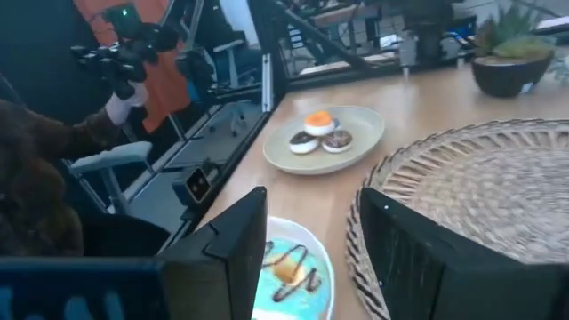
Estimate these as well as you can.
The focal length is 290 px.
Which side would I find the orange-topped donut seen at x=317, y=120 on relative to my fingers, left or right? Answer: right
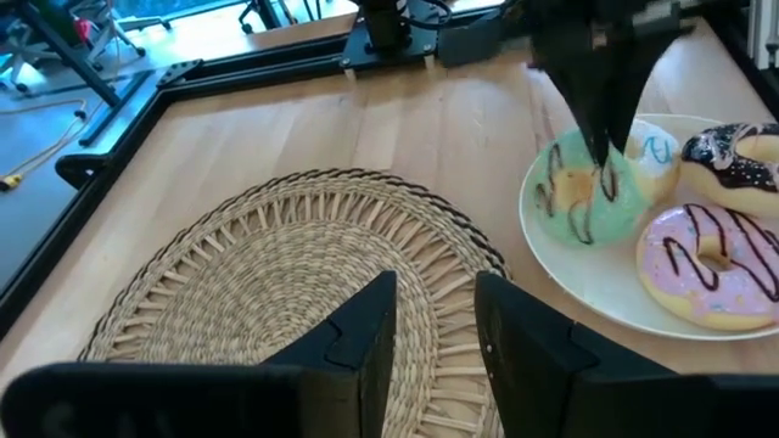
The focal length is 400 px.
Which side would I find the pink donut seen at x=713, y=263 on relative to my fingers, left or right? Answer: right
